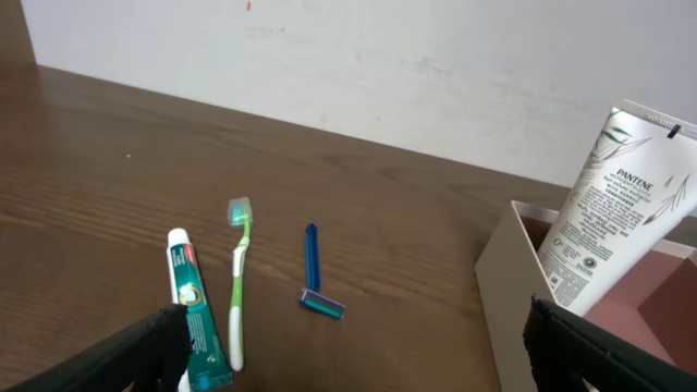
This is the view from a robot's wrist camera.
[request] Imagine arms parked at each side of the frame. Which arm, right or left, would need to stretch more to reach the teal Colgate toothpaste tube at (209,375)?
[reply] Right.
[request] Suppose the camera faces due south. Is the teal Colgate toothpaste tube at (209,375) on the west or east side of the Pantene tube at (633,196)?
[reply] East.
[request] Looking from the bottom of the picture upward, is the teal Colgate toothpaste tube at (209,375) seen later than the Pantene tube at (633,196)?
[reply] No.
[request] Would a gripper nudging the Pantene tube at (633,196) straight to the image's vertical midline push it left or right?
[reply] Left.
